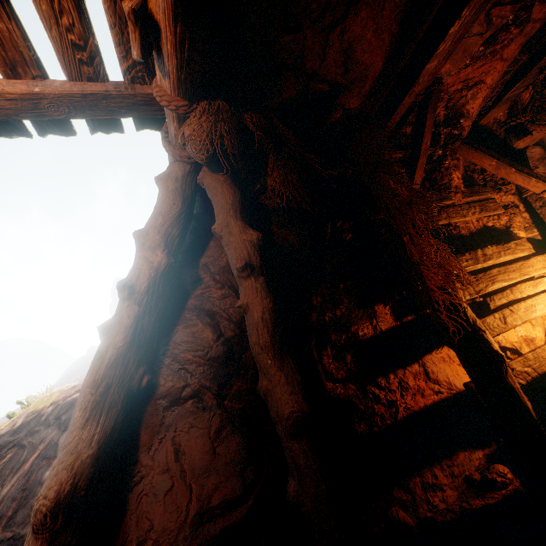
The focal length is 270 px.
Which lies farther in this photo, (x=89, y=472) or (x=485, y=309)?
(x=485, y=309)

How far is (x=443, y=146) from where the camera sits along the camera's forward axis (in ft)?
12.7

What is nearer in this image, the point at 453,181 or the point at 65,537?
the point at 65,537

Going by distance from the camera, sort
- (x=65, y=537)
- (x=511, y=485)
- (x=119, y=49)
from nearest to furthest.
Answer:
(x=65, y=537)
(x=119, y=49)
(x=511, y=485)

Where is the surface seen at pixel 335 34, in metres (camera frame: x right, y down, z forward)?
(0.59, -2.23, 2.56)

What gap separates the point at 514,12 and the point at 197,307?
462cm

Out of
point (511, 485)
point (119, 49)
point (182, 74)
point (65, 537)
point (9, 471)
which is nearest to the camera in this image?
point (65, 537)

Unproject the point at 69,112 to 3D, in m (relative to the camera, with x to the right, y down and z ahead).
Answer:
(-1.91, -1.51, 2.56)

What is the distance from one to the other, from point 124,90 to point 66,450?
9.81ft

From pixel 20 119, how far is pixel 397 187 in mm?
3707

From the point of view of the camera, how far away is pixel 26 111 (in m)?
2.45

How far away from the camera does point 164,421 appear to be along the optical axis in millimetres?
2209

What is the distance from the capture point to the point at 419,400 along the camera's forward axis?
121 inches

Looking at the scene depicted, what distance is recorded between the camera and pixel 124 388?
82.7 inches

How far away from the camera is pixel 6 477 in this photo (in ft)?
11.4

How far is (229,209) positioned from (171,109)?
99 cm

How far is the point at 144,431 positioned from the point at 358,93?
4.17 meters

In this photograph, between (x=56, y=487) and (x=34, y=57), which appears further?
(x=34, y=57)

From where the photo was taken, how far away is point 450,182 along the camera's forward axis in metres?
3.95

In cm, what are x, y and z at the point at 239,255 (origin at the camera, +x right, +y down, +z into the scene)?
(-32, -17, 258)

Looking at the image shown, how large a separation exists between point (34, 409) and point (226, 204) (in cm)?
491

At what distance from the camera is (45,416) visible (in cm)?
426

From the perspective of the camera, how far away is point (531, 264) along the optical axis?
3.75 m
